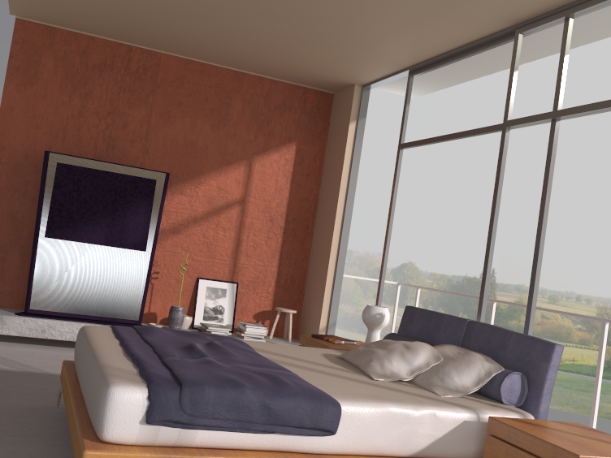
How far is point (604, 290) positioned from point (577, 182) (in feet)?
11.5

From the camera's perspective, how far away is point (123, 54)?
7.53 metres

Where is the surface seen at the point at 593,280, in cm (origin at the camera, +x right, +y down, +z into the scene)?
(905, 162, 2264)

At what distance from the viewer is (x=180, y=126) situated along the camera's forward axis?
25.4 ft

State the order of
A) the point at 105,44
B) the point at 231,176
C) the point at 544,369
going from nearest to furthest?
1. the point at 544,369
2. the point at 105,44
3. the point at 231,176

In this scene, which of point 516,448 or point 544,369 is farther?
point 544,369

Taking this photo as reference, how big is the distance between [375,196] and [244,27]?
18.9m

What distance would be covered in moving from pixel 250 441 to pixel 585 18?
3776 millimetres

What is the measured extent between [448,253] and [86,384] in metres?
21.4

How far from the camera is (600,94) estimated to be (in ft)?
75.6

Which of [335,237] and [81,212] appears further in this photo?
[335,237]

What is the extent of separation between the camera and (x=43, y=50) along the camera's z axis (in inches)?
285

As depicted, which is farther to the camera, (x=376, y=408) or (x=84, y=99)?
(x=84, y=99)

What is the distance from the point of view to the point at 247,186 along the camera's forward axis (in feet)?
26.3

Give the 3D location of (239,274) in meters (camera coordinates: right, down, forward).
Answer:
(-0.74, 0.50, 8.01)

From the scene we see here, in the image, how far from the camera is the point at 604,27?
17.0ft

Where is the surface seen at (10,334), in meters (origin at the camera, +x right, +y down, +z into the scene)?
(-2.71, 0.97, 6.64)

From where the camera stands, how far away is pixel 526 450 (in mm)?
3256

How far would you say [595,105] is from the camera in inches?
176

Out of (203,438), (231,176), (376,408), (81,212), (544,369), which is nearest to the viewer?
(203,438)

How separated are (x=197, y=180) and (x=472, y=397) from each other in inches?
182

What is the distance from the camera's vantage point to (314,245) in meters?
8.22

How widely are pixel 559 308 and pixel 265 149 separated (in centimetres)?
1740
